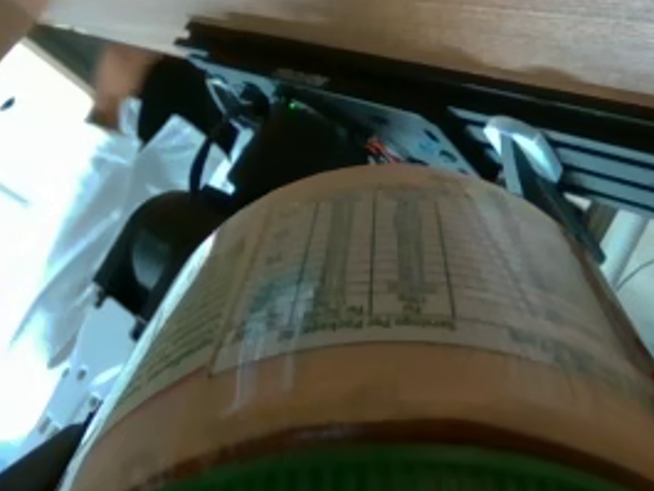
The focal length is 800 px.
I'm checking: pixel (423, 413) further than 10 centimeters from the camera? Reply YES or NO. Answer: NO.
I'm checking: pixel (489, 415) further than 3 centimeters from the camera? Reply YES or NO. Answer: YES.
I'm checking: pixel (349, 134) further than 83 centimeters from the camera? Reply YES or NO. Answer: NO.
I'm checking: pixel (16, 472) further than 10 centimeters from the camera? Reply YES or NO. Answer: NO.
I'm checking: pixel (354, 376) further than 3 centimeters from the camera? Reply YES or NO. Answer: YES.
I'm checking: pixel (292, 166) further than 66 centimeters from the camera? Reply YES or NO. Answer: NO.
